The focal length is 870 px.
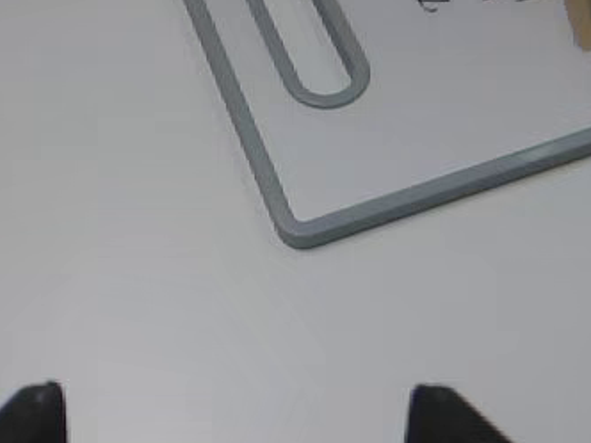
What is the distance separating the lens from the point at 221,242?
1.178 feet

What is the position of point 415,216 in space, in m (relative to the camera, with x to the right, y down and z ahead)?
(0.049, -0.002, 0.370)

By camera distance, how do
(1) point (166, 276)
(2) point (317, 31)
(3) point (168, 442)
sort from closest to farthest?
(3) point (168, 442) < (1) point (166, 276) < (2) point (317, 31)

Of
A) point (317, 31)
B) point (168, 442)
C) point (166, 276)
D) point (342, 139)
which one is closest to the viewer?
point (168, 442)

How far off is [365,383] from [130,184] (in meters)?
0.129

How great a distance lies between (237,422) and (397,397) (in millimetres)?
61

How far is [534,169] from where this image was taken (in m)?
0.378

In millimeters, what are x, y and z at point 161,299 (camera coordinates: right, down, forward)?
(-54, 31, 347)

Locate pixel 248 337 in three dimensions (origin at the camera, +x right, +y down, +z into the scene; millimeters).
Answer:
(-18, 45, 341)

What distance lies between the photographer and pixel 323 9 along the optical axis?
410 millimetres

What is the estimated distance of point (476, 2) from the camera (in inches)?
16.26

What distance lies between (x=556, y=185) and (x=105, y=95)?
198mm

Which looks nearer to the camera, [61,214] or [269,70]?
[61,214]

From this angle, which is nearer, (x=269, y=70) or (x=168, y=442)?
(x=168, y=442)

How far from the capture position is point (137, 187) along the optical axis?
14.53 inches

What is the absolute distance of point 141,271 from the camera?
0.352m

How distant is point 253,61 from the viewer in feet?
1.294

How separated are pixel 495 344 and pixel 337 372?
62 millimetres

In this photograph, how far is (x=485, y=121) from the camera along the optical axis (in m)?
0.383

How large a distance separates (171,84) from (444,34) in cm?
12.5

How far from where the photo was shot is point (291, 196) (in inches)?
14.30

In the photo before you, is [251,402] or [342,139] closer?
[251,402]

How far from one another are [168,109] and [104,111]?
29 millimetres
